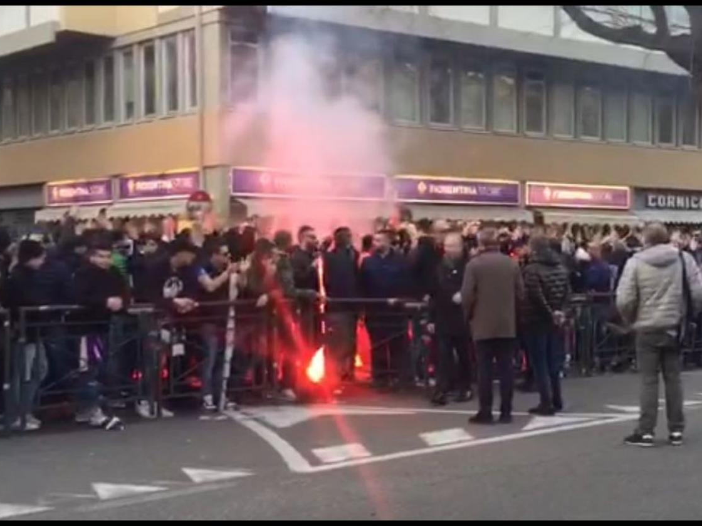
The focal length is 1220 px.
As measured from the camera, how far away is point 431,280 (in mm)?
11649

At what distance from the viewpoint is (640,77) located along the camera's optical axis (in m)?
30.1

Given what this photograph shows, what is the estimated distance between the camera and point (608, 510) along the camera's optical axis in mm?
6695

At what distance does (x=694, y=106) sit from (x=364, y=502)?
26.6m

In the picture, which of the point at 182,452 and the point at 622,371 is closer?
the point at 182,452

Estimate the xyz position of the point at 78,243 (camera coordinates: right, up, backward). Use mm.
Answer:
(-2465, 179, -11085)

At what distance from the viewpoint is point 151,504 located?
280 inches

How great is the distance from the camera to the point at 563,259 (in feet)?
43.4

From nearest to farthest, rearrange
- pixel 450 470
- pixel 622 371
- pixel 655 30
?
pixel 450 470 < pixel 622 371 < pixel 655 30

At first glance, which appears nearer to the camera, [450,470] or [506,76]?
[450,470]

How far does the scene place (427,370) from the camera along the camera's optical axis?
39.2ft

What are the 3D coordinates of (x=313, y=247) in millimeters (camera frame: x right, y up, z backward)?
(-385, 163, -12395)

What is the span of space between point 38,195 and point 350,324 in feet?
59.9

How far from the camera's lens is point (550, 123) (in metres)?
28.6

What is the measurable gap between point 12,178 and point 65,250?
751 inches

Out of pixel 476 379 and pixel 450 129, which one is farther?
pixel 450 129

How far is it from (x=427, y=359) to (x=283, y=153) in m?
11.7

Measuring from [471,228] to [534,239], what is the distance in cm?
355

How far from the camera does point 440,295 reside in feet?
36.8

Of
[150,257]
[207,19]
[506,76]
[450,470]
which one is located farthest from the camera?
[506,76]

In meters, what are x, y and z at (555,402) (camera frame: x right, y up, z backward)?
(1.81, -1.24, -10.76)

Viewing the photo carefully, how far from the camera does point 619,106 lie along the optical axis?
30.1 meters

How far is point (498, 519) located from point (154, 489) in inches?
89.3
